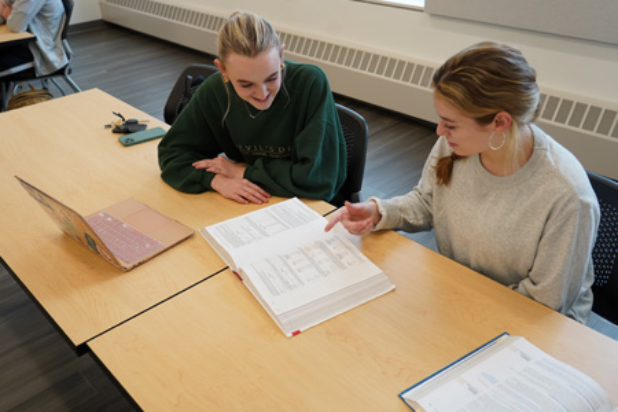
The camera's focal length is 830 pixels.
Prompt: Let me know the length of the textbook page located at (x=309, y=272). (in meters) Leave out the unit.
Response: 0.30

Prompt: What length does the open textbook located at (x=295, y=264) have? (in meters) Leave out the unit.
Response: 0.47

